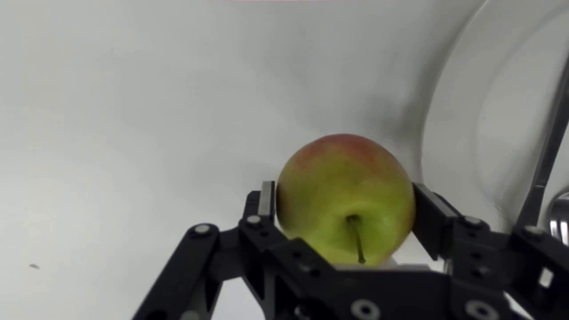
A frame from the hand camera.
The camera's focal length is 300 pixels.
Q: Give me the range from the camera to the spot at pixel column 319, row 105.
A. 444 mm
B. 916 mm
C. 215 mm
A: C. 215 mm
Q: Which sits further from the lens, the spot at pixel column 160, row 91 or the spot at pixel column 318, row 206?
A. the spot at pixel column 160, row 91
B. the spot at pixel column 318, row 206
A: A. the spot at pixel column 160, row 91
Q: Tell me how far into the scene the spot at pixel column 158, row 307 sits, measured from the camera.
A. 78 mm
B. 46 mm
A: A. 78 mm
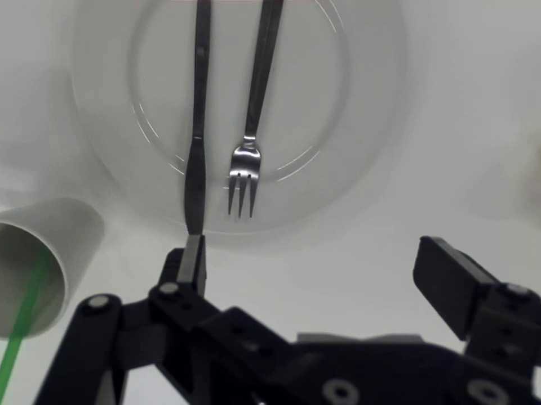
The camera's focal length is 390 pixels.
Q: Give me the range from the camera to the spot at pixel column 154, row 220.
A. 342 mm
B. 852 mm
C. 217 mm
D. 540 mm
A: A. 342 mm
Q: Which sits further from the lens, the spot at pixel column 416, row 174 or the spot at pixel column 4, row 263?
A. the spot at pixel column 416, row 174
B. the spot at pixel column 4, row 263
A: A. the spot at pixel column 416, row 174
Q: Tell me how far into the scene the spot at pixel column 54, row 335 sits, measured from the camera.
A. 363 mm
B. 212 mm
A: A. 363 mm
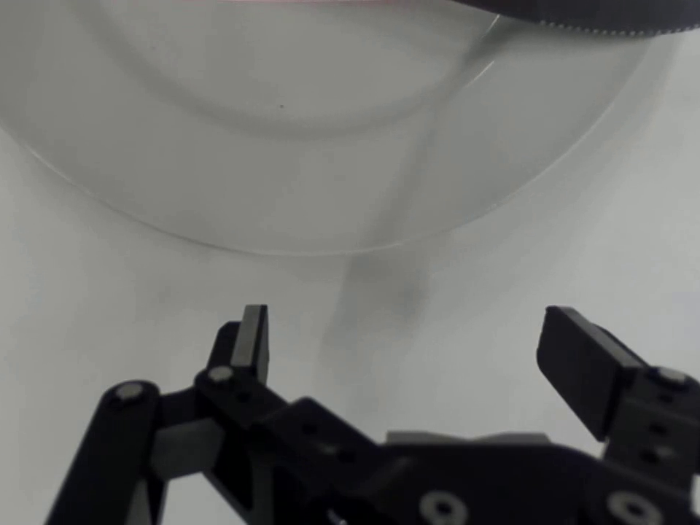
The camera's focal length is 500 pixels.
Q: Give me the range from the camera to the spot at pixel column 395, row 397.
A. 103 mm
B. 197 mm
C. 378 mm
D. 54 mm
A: B. 197 mm
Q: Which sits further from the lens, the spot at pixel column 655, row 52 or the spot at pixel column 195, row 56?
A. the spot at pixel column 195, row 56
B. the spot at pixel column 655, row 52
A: B. the spot at pixel column 655, row 52
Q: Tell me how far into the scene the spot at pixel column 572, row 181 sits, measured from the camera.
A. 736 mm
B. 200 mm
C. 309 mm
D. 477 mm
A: B. 200 mm
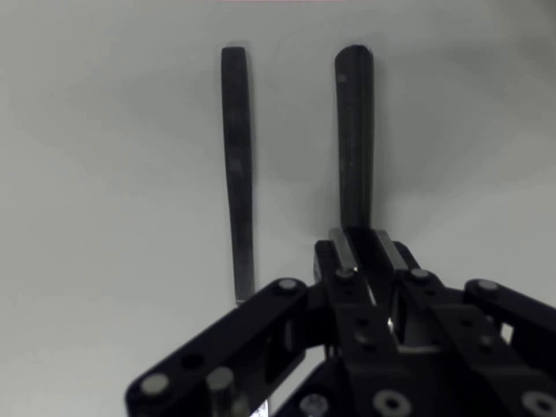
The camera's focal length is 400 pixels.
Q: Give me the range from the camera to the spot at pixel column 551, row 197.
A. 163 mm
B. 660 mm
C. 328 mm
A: A. 163 mm
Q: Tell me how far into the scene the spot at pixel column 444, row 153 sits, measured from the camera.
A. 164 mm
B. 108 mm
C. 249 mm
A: A. 164 mm
